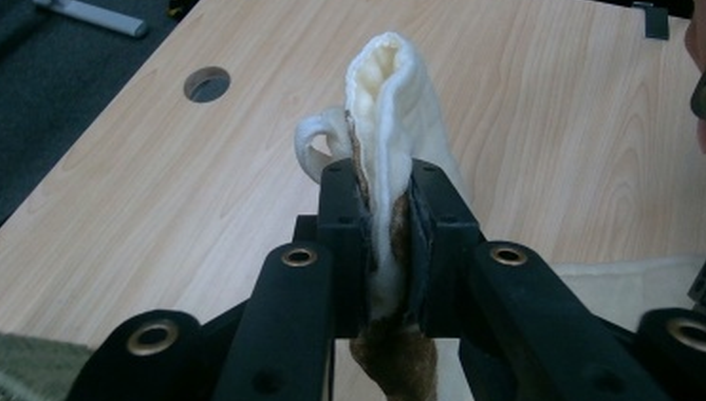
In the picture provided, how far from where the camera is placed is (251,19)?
0.468 m

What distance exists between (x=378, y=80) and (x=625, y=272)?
0.291m

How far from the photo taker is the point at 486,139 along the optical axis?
369 mm

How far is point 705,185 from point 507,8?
25.6 centimetres

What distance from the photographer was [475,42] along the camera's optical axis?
42.7cm

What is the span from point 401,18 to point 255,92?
18.2 centimetres

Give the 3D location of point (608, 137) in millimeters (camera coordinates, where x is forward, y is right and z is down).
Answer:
(362, 224, -55)

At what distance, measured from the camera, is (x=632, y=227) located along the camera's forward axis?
32.2 cm

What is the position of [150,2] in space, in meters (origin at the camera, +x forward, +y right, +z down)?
(1.532, -0.766, -0.749)

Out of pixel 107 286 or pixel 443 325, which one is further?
pixel 107 286

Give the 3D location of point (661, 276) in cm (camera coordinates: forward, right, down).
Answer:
(30.3, 22.7, 5.6)

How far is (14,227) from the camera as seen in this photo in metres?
0.360

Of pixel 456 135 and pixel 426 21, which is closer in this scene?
pixel 456 135

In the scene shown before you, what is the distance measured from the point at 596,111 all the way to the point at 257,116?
12.48 inches

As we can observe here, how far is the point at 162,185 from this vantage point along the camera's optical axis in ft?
1.213

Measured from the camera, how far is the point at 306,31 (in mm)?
453

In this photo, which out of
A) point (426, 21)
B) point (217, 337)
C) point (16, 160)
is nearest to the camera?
point (217, 337)

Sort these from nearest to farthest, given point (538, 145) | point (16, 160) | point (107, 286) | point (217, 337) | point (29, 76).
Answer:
point (217, 337) < point (107, 286) < point (538, 145) < point (16, 160) < point (29, 76)

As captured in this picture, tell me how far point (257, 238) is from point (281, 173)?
6.4 cm

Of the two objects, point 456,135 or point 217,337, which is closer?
point 217,337

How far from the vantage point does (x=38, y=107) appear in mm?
1320

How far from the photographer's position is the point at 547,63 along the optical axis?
1.334ft

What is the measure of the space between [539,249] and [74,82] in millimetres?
1565
